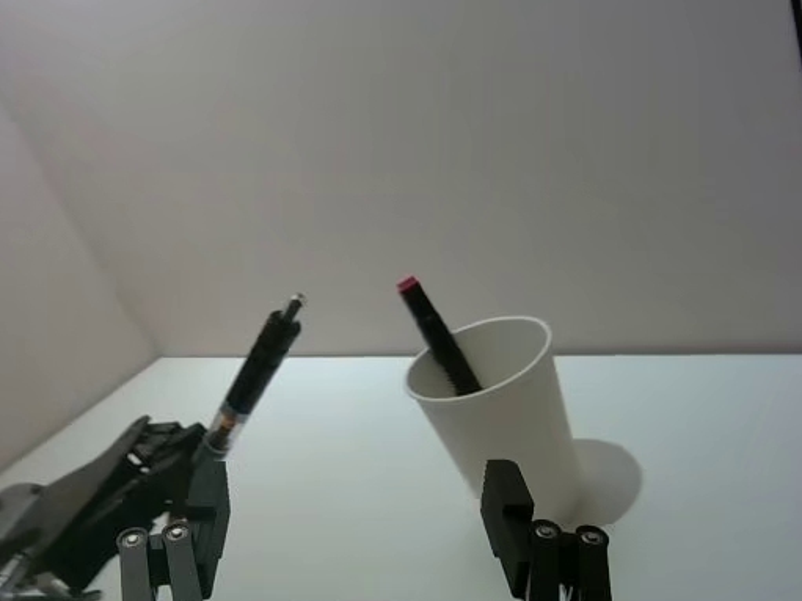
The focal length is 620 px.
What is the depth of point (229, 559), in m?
0.487
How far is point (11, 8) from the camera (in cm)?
77.1
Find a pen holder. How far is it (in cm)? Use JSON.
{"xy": [514, 419], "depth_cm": 32.8}
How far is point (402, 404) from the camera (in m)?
0.586
